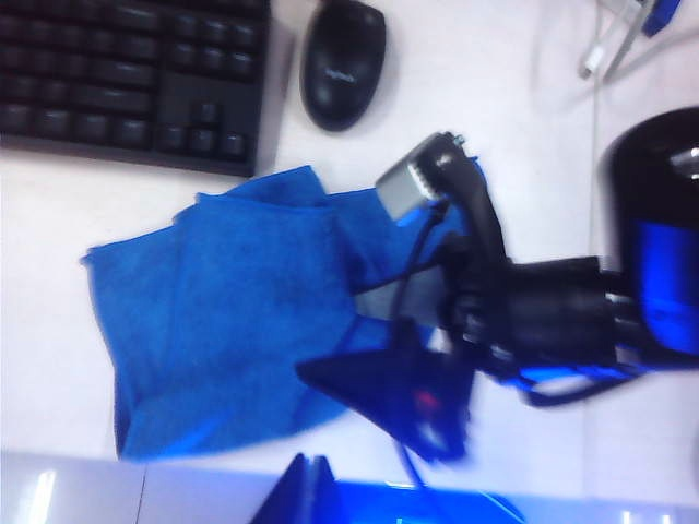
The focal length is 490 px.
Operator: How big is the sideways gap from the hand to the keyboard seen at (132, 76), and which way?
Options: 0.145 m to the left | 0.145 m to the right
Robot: 0.145 m to the left
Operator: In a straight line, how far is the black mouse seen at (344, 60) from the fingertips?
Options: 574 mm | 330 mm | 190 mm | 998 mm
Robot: 330 mm
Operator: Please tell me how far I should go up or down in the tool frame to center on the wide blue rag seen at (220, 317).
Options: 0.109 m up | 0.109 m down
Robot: 0.109 m down
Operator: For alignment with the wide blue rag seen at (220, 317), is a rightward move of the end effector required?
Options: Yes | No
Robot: No
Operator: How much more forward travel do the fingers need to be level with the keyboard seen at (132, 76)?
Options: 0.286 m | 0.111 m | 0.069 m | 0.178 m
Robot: 0.286 m
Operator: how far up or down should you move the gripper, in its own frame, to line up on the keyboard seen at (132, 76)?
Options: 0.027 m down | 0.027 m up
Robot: 0.027 m up
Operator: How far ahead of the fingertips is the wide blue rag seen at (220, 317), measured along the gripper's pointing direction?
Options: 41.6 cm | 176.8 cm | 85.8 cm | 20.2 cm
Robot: 20.2 cm
